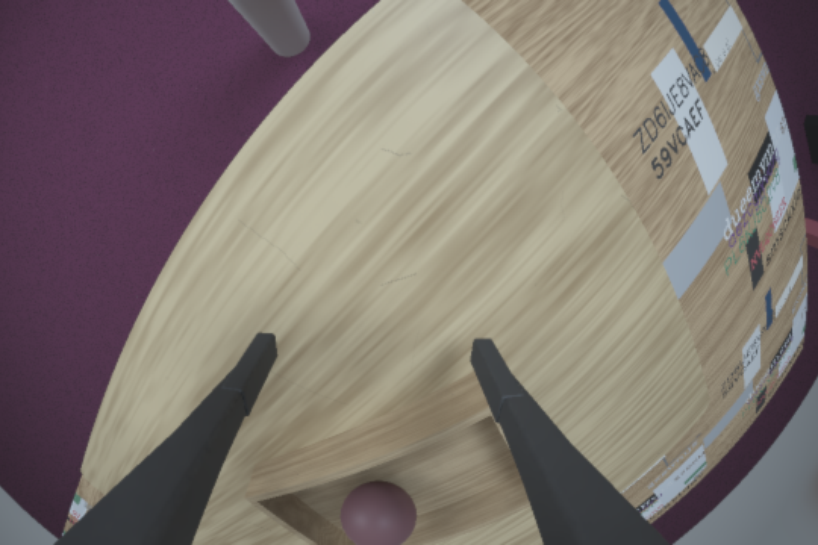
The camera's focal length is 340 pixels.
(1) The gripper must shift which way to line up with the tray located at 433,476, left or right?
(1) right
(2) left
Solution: 1
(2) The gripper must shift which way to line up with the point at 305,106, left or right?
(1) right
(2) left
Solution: 2
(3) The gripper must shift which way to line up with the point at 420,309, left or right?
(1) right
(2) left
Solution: 1
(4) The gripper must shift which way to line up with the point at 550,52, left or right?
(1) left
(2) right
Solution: 2
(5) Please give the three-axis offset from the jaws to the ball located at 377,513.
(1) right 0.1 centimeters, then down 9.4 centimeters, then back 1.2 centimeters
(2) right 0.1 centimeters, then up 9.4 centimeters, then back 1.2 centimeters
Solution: 1
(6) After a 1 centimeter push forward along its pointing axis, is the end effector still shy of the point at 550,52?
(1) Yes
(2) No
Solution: 1
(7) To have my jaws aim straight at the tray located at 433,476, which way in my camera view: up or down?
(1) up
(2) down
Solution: 2
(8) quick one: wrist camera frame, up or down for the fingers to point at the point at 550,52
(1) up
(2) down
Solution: 1
